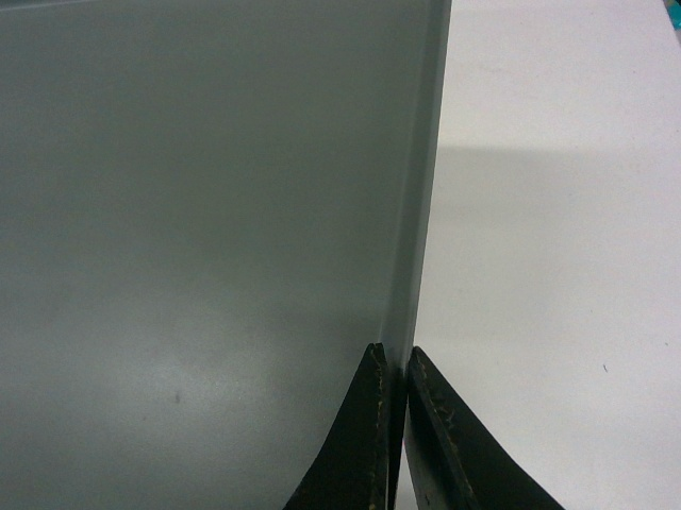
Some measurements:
Range to the surface at (364, 405) in meters? Return JSON.
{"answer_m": 0.077}

depth from camera for the surface at (630, 268)
(in meters) Return JSON.
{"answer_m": 0.240}

How far are the surface at (93, 137) and the surface at (68, 62) from each other in meters? Return JSON.
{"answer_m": 0.060}

Please verify whether the lens is less than 0.2 m from the surface at (110, 303). Return JSON.
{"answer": true}

How far do you reckon the surface at (404, 111) is from the surface at (110, 303) in meters? Return JSON.
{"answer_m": 0.112}

How far is the surface at (374, 154) away from the surface at (364, 405) in meters? Return JSON.
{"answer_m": 0.085}

